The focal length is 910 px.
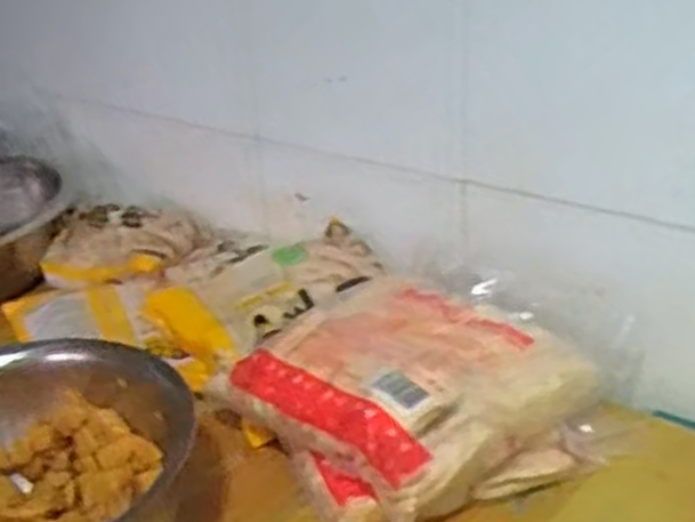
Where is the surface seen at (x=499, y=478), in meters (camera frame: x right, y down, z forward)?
(0.127, 0.184, 0.792)

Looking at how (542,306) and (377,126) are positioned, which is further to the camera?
(377,126)

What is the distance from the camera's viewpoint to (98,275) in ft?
3.821

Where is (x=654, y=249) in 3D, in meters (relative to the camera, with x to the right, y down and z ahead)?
(0.286, -0.011, 0.898)

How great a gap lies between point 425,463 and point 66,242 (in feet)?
2.297

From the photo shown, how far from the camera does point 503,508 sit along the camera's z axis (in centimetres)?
78.6

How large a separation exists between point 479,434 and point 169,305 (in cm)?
40.5

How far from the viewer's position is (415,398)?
2.469ft

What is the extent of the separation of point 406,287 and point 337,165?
0.253 m

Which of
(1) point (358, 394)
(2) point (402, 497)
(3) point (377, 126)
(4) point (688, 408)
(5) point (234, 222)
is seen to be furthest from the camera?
(5) point (234, 222)

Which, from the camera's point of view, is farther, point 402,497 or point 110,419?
point 110,419

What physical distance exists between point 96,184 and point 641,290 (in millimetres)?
858

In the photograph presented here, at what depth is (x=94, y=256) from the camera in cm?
121.5

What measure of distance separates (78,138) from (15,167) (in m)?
0.121

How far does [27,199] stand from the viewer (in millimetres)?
1351

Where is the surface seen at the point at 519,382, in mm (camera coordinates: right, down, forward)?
(144, 102, 790)

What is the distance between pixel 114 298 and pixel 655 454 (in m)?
0.596

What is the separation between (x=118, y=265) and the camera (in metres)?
1.137

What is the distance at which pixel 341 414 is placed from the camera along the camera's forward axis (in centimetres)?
75.8

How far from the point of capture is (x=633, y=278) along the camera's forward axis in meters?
0.911

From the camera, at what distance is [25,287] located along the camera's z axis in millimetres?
1226

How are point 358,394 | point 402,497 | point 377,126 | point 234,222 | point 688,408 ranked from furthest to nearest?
point 234,222, point 377,126, point 688,408, point 358,394, point 402,497
